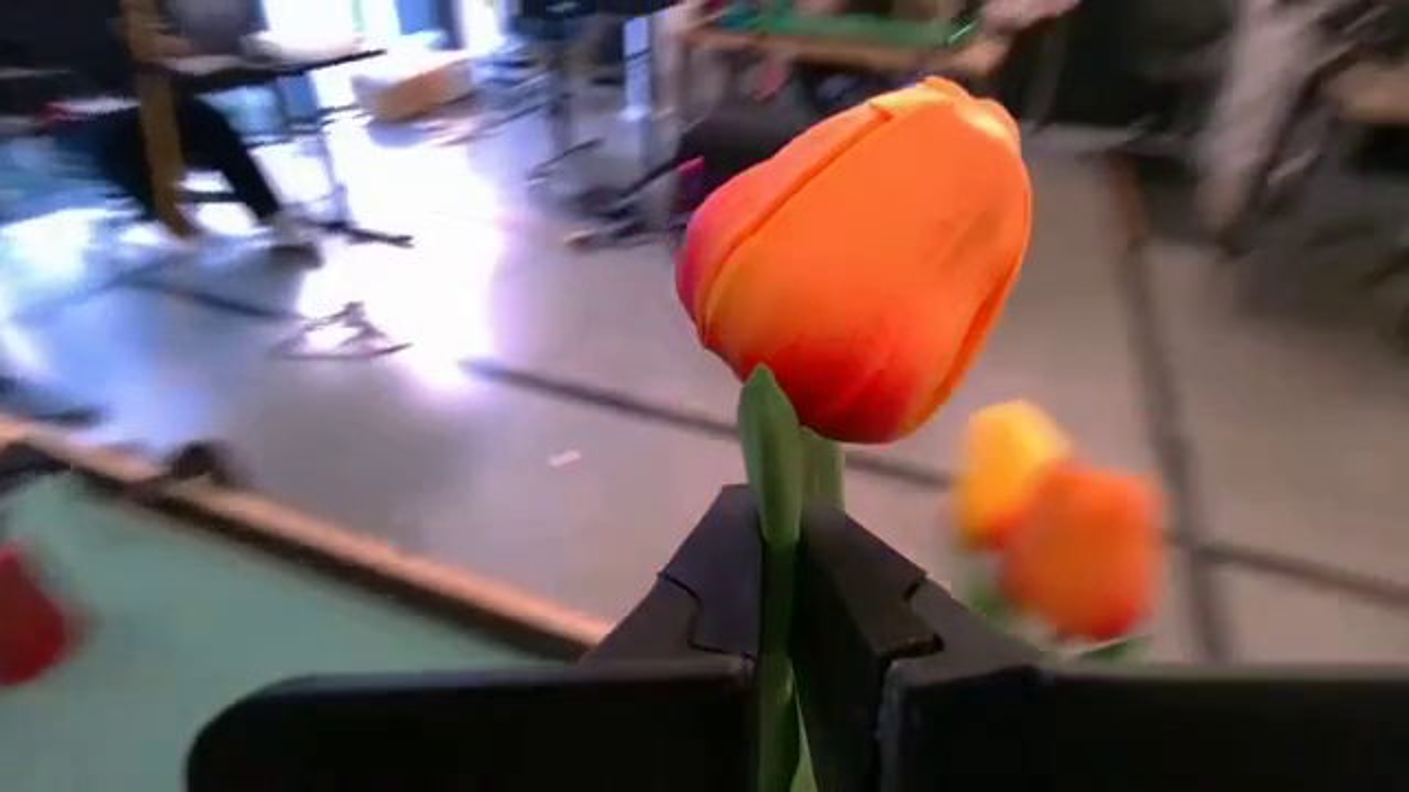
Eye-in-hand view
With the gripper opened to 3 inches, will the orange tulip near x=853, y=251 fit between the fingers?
Yes
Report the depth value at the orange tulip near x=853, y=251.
3.8 inches
